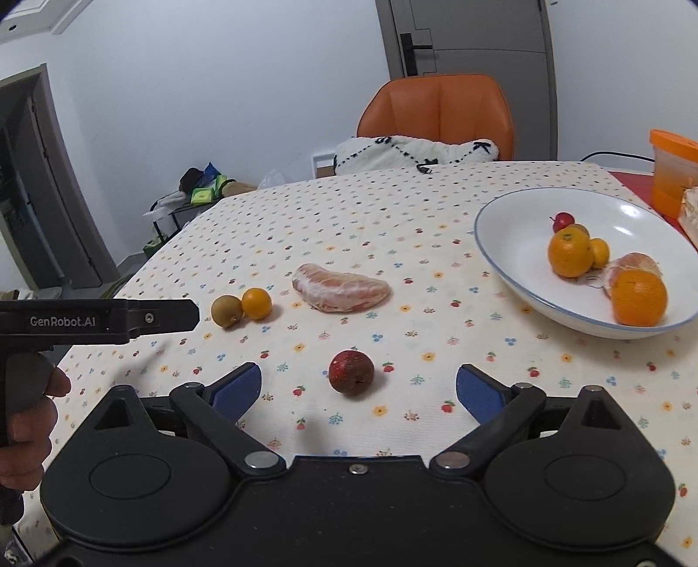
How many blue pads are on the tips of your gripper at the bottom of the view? Two pads
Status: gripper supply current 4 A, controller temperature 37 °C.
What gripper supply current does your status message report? The gripper supply current is 4 A.
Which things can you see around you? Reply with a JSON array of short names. ["patterned tablecloth", "white bowl", "orange fruits", "dark red fruit", "brownish round fruit", "peeled citrus segment", "orange chair", "black gripper", "grey door", "orange-lidded container"]
Now determine: the brownish round fruit seen at (x=226, y=311) or the small dark red fruit seen at (x=351, y=372), which is farther from the camera? The brownish round fruit lies farther out.
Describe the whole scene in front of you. A table with a patterned cloth has some fruit lying on it and a bowl of more fruit on the right. A hand holds another black gripper device on the left, and a chair stands at the far side of the table. Behind it are pale walls and grey doors.
